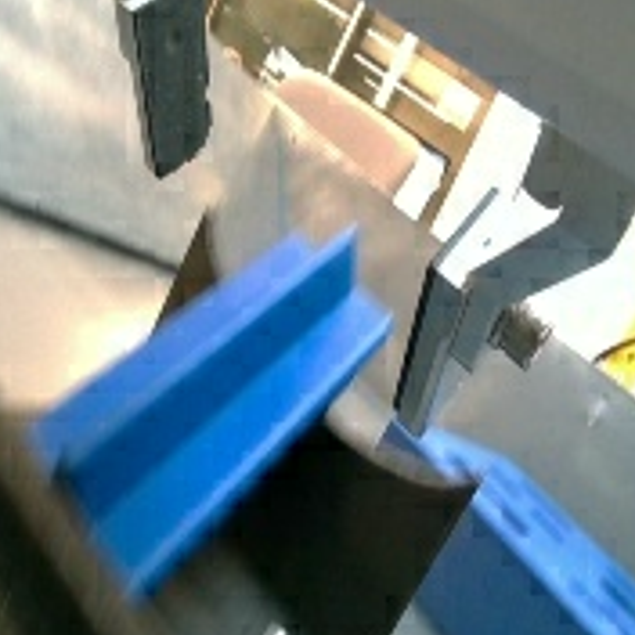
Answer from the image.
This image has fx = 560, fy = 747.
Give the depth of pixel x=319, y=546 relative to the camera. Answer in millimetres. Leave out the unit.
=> 183
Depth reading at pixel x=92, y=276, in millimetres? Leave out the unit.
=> 327
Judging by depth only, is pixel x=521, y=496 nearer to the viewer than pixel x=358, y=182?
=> Yes.
